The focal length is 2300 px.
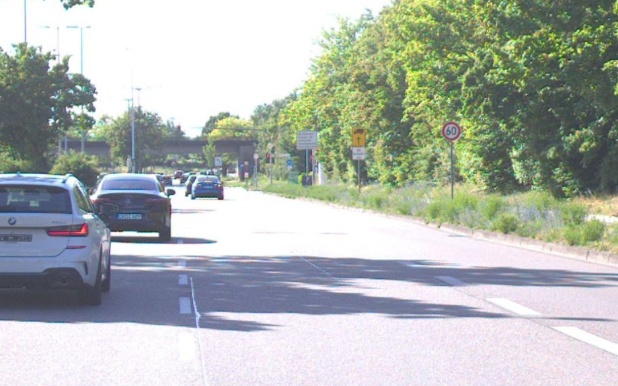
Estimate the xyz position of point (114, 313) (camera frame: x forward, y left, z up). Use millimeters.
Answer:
(23824, 2002, -1236)

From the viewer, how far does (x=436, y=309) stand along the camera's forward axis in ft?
82.9

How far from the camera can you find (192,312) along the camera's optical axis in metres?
23.9

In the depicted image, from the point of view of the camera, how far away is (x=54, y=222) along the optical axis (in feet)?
78.6

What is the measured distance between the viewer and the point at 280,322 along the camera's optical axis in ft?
74.5

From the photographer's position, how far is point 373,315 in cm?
2407

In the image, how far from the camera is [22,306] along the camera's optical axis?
24610 mm

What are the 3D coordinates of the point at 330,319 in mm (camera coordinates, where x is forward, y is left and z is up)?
(23190, -217, -1258)

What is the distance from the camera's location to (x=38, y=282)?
24.0 metres

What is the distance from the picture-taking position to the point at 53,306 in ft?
81.2

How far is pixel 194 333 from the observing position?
20900 mm
